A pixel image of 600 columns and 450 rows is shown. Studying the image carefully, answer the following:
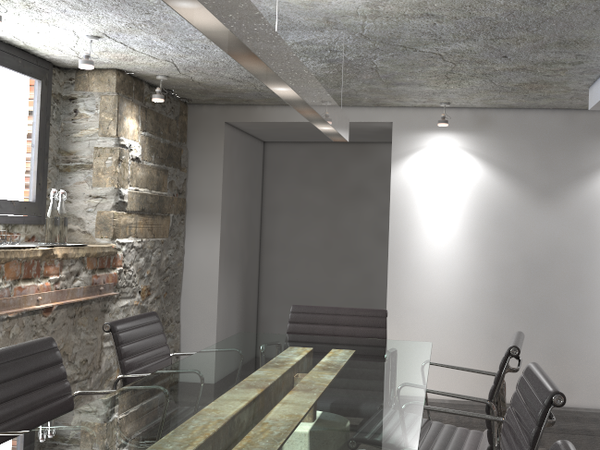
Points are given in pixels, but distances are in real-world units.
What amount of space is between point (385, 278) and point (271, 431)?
5482 millimetres

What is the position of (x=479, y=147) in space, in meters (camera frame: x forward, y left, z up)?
(5.97, -1.32, 0.57)

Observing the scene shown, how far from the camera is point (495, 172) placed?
5954 mm

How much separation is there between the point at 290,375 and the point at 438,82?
110 inches

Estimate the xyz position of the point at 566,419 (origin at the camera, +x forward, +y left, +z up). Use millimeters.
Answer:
(5435, -1774, -1299)

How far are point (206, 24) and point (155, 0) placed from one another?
187 cm

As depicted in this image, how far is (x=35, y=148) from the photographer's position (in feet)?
15.8

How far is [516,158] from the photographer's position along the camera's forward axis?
5.93 meters

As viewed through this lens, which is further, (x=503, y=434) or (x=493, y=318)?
(x=493, y=318)

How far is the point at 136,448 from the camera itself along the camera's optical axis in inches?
72.5

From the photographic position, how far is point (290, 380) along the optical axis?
272cm

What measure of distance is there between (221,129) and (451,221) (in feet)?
6.20

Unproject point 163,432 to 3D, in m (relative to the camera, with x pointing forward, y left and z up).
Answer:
(1.99, 0.33, -0.50)

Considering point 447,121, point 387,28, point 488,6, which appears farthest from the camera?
point 447,121

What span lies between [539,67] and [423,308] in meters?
2.19

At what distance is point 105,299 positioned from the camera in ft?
16.2

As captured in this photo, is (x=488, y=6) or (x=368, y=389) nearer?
(x=368, y=389)

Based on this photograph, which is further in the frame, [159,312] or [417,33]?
[159,312]

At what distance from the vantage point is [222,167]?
632 cm

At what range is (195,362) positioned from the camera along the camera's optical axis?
3012mm

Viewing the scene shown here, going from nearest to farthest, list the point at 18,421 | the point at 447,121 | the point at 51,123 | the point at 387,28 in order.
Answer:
the point at 18,421, the point at 387,28, the point at 51,123, the point at 447,121

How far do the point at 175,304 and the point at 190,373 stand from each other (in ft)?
11.5

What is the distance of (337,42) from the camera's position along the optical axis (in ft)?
13.4
